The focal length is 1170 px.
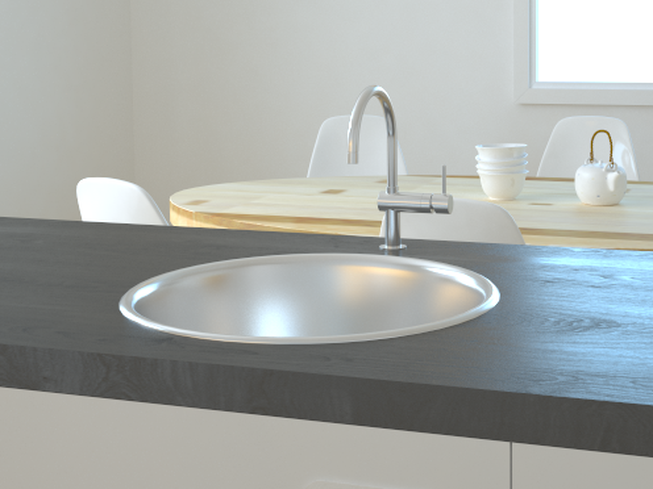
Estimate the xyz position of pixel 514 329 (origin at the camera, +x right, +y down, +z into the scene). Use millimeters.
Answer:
(178, 80, 1111)

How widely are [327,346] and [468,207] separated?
1221 mm

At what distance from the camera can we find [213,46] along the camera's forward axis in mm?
5413

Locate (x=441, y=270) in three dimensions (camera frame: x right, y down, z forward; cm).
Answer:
(14, 3, 138)

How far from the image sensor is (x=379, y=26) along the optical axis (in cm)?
508

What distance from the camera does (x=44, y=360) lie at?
1.10 m

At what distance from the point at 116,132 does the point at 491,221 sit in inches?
140

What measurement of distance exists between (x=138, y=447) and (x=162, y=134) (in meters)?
4.63

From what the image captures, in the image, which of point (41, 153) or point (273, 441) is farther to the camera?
point (41, 153)

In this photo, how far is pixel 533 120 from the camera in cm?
489

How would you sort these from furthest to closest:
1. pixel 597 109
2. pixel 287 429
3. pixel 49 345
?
pixel 597 109, pixel 49 345, pixel 287 429

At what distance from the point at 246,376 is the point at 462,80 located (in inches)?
161

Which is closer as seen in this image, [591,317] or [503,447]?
[503,447]

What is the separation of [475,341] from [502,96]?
156 inches

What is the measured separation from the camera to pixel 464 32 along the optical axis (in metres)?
4.94

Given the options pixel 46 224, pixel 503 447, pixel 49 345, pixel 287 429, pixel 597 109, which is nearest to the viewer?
pixel 503 447

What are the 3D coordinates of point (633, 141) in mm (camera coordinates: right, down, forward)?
(1276, -425, 4747)

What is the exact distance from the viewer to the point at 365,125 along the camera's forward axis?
4342mm

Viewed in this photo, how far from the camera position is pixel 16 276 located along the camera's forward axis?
140 centimetres

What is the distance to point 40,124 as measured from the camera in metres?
4.99

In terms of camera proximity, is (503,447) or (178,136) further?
(178,136)

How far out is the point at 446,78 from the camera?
5007 millimetres

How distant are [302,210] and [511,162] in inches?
24.1
